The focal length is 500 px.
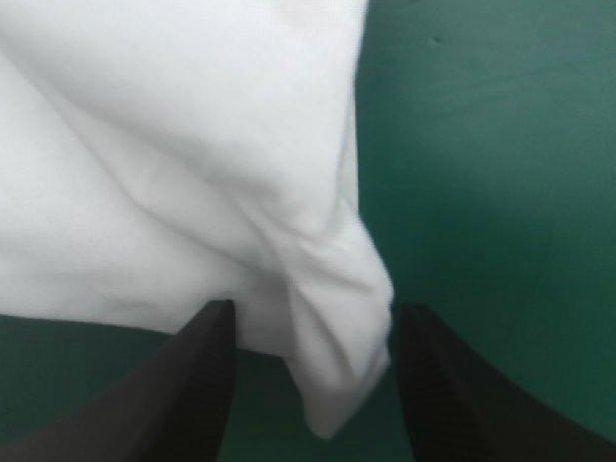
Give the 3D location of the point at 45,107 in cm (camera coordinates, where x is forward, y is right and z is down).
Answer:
(10.3, -5.4, -2.6)

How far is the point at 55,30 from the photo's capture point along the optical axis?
0.079 m

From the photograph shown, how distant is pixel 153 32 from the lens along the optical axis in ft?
0.267

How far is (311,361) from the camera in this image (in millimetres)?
115

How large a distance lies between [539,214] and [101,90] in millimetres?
97

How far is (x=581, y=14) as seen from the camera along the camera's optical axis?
0.334ft

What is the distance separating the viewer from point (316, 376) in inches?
4.61

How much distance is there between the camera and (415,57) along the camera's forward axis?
107 mm

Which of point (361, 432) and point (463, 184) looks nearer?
point (463, 184)

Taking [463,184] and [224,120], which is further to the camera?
[463,184]

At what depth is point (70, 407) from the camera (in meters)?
0.145

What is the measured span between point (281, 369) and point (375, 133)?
0.229 ft

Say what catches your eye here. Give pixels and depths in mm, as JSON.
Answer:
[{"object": "T-shirt", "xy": [337, 371], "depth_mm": 115}]

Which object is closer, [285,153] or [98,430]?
[98,430]

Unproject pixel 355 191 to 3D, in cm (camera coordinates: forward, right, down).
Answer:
(11.5, 1.1, -0.9)

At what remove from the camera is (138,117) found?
0.286 ft

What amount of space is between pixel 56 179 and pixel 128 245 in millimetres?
20

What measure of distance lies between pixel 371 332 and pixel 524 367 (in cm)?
4.9
